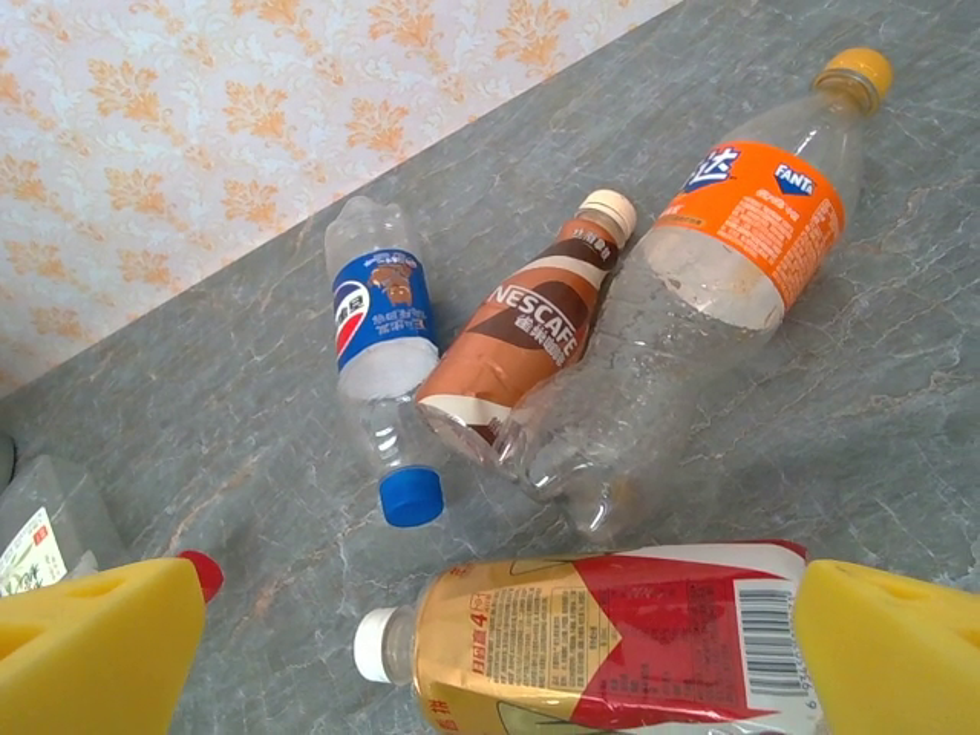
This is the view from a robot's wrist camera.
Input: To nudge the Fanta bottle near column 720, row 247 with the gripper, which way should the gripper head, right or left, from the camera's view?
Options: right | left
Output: right
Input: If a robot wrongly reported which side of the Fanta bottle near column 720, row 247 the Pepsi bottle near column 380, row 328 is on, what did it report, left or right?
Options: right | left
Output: right
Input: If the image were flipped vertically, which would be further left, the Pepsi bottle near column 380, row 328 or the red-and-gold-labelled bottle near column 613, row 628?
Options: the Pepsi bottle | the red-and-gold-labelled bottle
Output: the Pepsi bottle
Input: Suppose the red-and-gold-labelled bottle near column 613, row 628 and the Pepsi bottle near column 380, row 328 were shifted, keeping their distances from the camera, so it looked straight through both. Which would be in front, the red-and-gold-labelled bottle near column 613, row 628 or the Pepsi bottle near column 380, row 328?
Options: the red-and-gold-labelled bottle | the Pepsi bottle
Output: the red-and-gold-labelled bottle
